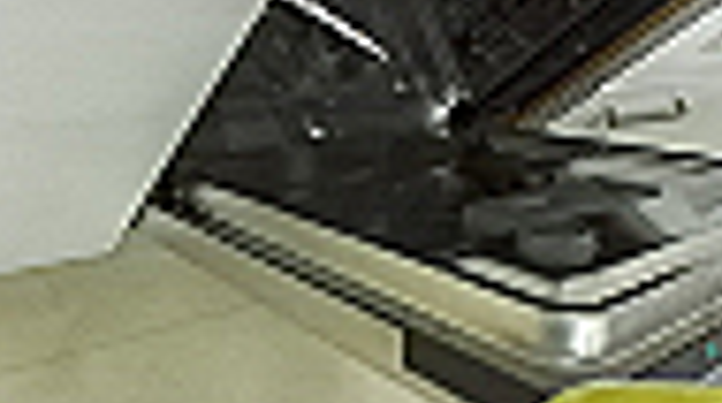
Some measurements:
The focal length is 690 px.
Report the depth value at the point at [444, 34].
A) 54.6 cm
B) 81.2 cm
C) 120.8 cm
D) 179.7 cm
C
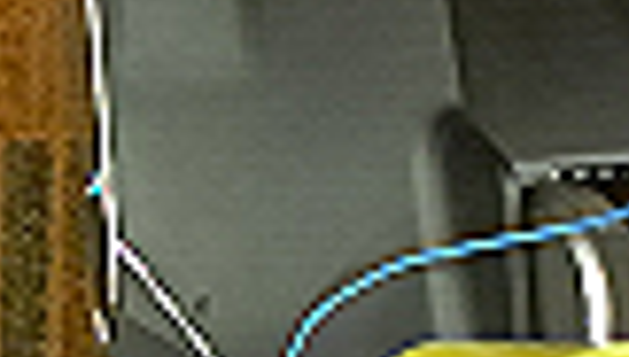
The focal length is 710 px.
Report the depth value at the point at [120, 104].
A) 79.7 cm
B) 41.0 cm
B
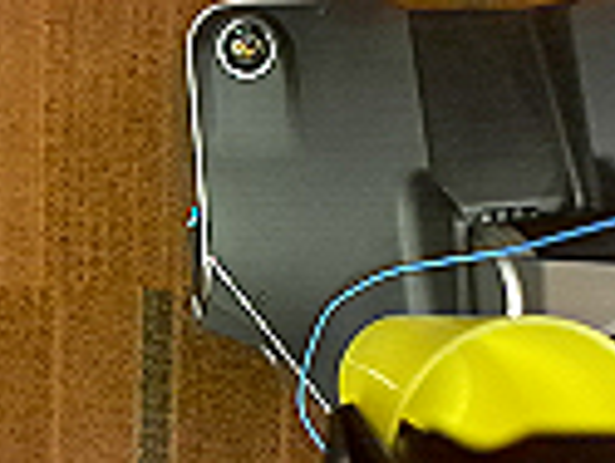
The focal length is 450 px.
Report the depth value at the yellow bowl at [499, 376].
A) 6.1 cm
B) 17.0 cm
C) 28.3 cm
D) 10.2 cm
B
